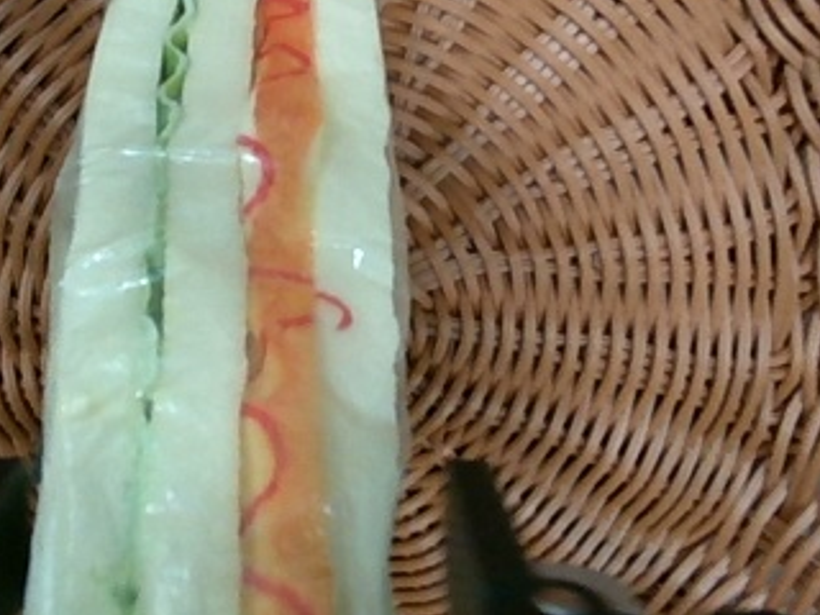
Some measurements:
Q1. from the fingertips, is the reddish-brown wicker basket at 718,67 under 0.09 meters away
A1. nope

